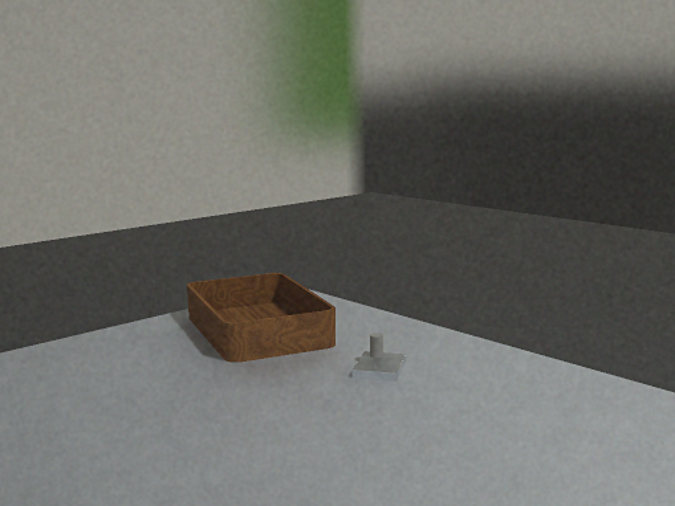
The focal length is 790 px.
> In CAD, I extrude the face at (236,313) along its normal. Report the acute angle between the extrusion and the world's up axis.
~1°
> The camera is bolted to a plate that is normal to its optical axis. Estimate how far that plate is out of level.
~77°
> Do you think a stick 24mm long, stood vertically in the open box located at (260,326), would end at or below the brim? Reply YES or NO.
YES
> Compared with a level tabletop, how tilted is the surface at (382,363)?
~2°
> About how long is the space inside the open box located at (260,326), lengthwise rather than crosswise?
~196mm
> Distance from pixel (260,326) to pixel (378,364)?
~142mm
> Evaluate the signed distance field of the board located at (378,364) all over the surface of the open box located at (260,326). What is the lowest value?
~53mm
